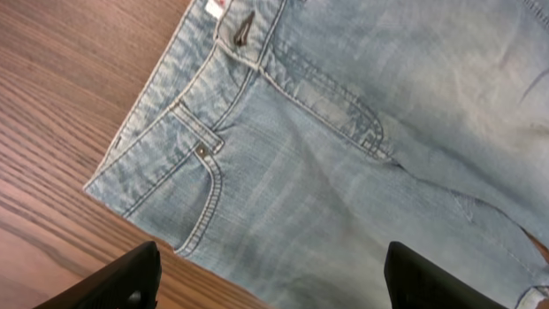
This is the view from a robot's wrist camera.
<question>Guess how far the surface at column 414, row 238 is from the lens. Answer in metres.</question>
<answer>The surface at column 414, row 238 sits about 0.316 metres away.</answer>
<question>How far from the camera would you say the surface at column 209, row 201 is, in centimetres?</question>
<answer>Approximately 26.1 centimetres.</answer>
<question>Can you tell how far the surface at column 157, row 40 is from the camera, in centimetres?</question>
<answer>I'd estimate 23.0 centimetres.</answer>
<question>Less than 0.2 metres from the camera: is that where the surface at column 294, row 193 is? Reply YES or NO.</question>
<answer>NO.</answer>
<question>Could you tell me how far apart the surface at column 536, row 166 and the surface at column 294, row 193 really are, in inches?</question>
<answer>Looks like 11.5 inches.</answer>
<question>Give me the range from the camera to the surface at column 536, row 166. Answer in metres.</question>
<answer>Maybe 0.331 metres.</answer>
